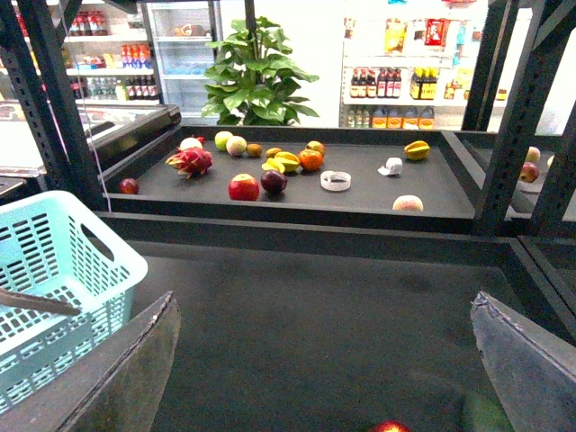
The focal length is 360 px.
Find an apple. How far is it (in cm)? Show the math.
Pixel: (243, 186)
Edge pixels: (229, 187), (258, 187)
Apparent span = 258 − 229 = 29 px
Real span ≈ 8.9 cm
Distance from the camera = focal length × real span / apparent span = 360 × 8.9 / 29 = 110.5 cm
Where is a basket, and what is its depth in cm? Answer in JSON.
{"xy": [60, 254], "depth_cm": 63.1}
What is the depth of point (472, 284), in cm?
74.9
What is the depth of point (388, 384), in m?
0.568
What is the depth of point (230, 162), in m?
1.383
